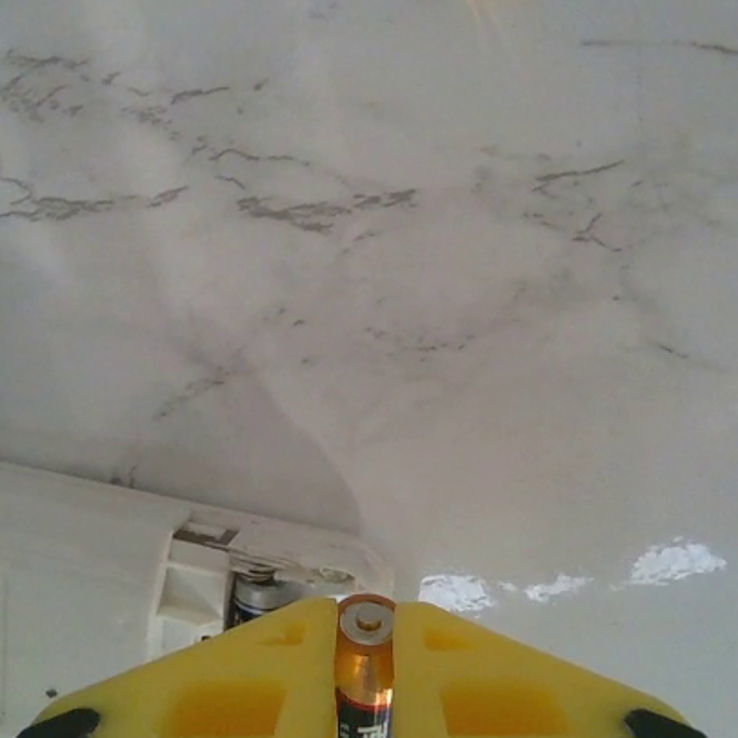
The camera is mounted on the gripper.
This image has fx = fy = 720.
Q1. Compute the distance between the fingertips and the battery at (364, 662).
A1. Approximately 0.007 m.

